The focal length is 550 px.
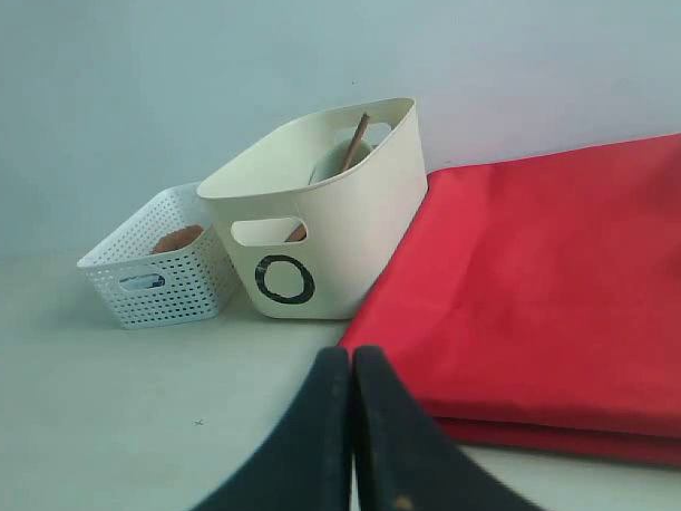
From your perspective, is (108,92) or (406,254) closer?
(406,254)

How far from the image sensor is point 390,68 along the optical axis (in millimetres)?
642

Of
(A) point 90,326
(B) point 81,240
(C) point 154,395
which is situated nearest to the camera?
(C) point 154,395

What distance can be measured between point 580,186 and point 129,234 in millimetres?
508

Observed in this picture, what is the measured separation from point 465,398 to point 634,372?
0.103 meters

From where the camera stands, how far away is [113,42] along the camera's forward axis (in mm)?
710

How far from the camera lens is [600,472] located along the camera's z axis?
0.313 m

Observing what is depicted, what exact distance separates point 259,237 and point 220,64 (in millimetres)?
301

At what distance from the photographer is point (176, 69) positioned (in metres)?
0.709

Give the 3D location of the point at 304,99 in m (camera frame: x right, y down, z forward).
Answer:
(-0.045, -0.197, 0.690)

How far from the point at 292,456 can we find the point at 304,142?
2.087ft

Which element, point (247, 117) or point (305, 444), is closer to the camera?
point (305, 444)

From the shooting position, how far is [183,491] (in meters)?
0.390

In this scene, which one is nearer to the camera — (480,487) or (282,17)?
(480,487)

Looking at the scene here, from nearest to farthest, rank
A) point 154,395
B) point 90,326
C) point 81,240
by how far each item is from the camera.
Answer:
point 154,395 → point 90,326 → point 81,240

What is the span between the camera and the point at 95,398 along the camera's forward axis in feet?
1.681

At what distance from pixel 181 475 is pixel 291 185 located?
1.151ft

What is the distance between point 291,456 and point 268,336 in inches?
17.97

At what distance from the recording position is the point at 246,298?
0.598 metres

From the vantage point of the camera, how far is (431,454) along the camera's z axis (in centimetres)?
7.7

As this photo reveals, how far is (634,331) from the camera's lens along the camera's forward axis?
0.379 meters

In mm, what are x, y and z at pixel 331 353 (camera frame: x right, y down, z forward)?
(-2, 20, 111)

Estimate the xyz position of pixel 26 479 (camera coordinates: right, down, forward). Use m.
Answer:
(-0.247, 0.175, 0.442)
